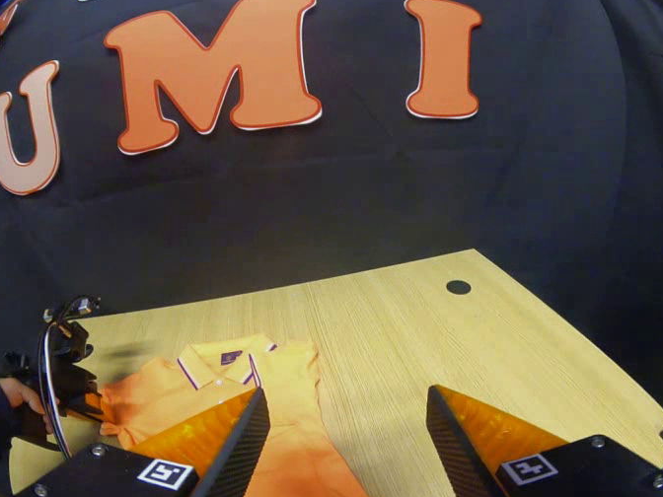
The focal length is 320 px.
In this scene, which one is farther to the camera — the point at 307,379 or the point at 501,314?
the point at 501,314

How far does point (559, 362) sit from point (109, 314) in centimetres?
95.7

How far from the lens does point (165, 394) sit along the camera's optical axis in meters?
0.395

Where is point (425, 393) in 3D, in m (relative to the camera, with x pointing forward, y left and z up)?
(0.384, -0.130, -0.227)

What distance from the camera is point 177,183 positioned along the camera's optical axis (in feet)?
1.667

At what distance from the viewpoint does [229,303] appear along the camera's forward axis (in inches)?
25.97

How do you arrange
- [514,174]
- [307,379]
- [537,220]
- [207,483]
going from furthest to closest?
[537,220] > [514,174] > [307,379] > [207,483]

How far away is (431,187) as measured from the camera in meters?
0.622

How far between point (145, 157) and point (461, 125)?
0.584m

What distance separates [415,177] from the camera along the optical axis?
60.2 cm

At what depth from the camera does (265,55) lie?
40.4 centimetres

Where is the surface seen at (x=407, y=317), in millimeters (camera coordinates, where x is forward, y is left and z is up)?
(558, -140, -142)

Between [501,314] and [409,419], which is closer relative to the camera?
[409,419]

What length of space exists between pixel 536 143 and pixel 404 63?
37.9 centimetres

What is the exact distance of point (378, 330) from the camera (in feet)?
1.743

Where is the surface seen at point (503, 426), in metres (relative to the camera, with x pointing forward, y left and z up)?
(0.089, -0.065, -0.076)

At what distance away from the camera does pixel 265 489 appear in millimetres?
255

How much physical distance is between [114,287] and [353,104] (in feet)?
2.169

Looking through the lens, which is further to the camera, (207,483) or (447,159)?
(447,159)

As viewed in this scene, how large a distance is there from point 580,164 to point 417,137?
51.3 centimetres

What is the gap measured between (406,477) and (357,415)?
0.122m

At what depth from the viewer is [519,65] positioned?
47.1 cm

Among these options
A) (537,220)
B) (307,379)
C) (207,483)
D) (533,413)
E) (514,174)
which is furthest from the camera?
(537,220)
